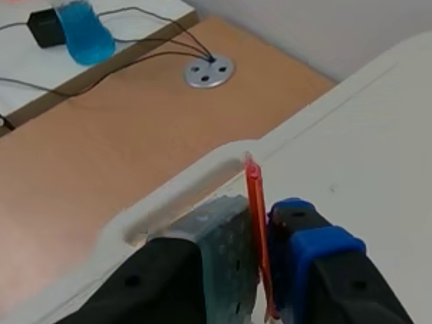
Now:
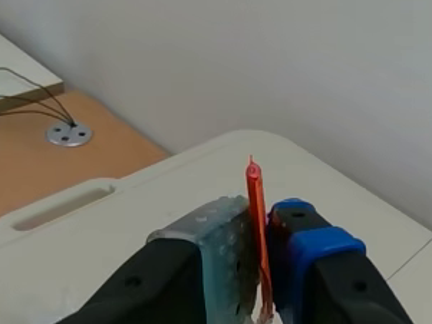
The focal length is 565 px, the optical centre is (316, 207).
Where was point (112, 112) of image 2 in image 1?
[253, 36]
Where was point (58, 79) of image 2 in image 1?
[189, 8]
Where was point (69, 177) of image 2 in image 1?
[215, 125]
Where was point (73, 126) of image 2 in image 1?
[212, 62]
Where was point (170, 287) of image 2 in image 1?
on the gripper
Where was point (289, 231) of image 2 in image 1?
on the gripper
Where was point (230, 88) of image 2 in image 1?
out of view
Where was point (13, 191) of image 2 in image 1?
[157, 152]
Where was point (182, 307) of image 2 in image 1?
on the gripper
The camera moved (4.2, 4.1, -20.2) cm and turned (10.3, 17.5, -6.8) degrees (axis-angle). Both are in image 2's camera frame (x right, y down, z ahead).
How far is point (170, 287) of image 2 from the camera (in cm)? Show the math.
In image 1: it moves with the camera, so can't triangulate
Estimated depth ~ 8.9 cm
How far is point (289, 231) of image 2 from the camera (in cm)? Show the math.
In image 1: it moves with the camera, so can't triangulate
Estimated depth ~ 11.1 cm
